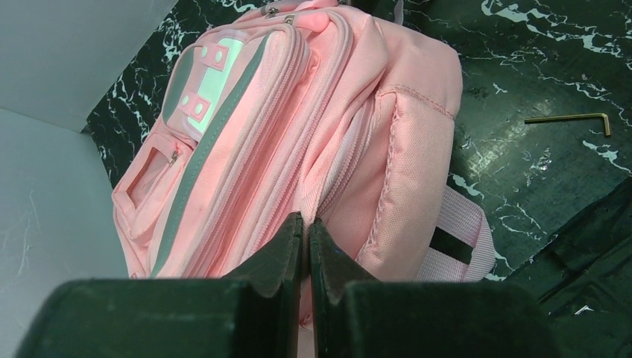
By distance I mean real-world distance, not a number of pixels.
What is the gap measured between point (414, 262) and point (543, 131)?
232 millimetres

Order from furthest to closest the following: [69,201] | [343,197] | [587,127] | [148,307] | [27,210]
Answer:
[69,201], [27,210], [587,127], [343,197], [148,307]

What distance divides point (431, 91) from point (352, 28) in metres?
0.05

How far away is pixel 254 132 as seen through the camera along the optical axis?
15.8 cm

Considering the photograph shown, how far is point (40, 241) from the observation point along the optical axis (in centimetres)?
44.8

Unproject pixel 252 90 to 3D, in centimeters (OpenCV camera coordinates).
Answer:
(-3.0, -4.8, 16.9)

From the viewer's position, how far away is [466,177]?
317 millimetres

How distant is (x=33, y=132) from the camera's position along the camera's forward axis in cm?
59.7

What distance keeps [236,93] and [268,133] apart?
3.6 cm

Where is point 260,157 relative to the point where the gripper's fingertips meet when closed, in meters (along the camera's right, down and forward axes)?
(-0.023, -0.030, 0.012)

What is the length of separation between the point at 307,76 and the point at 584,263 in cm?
27.4

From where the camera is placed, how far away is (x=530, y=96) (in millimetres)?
306

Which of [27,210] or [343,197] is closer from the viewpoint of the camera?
[343,197]

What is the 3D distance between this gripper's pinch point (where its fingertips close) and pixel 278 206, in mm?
14

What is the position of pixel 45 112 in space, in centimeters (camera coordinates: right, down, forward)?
(-52.7, -13.9, 63.4)

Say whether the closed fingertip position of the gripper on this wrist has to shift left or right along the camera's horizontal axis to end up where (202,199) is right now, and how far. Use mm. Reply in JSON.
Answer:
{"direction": "left", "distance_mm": 55}

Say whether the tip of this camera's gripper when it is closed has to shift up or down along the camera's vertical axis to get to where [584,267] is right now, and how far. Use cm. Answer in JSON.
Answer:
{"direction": "down", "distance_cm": 5.2}

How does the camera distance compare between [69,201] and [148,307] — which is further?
[69,201]

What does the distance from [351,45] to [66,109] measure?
0.72 metres

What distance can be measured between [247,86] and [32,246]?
1.491ft

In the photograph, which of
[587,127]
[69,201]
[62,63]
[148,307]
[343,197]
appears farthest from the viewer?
[62,63]

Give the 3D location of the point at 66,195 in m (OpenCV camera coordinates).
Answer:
(-0.414, 0.023, 0.541)

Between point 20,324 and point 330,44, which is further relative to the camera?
point 20,324

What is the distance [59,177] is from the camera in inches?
22.08

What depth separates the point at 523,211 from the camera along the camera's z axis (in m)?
0.29

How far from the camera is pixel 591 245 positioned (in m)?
0.26

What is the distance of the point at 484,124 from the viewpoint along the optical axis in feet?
1.05
